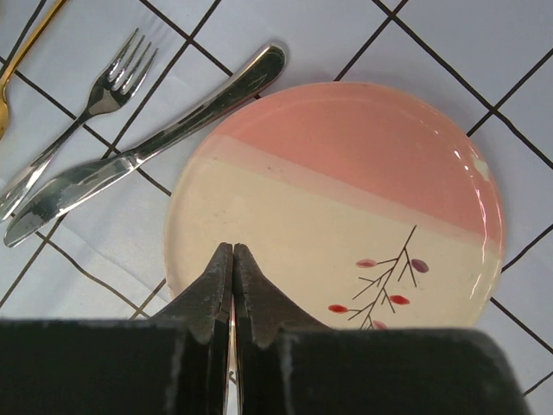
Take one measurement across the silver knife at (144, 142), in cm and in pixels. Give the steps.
Physical size ≈ 21.8 cm
Opposite edges: (7, 229), (286, 54)
Apparent size = √((286 − 7)² + (229 − 54)²) = 329 px
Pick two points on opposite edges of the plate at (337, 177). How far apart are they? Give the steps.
Physical size ≈ 20.0 cm
Opposite edges: (184, 171), (503, 236)
Apparent size = √((503 − 184)² + (236 − 171)²) = 326 px
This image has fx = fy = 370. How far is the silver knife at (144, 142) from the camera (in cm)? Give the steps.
Depth = focal length × physical size / apparent size = 370 × 21.8 / 329 = 24.5 cm
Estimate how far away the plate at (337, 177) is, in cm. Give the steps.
Depth = focal length × physical size / apparent size = 370 × 20.0 / 326 = 22.7 cm
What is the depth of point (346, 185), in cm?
22.8
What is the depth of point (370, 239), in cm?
23.6
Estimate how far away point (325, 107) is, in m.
0.214
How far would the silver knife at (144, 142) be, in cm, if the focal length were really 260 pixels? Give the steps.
Depth = focal length × physical size / apparent size = 260 × 21.8 / 329 = 17.2 cm
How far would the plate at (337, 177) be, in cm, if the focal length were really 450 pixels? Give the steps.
Depth = focal length × physical size / apparent size = 450 × 20.0 / 326 = 27.6 cm
